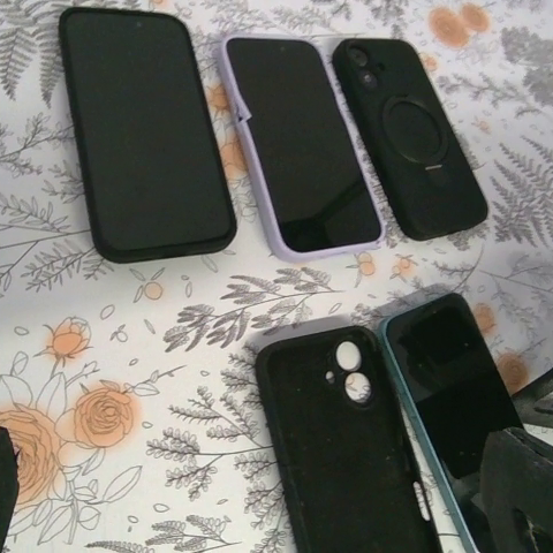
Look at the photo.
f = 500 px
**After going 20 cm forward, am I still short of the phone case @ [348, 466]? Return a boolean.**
false

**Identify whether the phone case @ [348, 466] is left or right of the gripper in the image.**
right

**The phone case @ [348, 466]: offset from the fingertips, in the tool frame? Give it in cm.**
right by 5.3, then down by 12.7, then forward by 12.1

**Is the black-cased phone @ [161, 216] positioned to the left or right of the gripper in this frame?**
left

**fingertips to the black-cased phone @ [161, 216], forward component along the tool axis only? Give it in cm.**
17.3

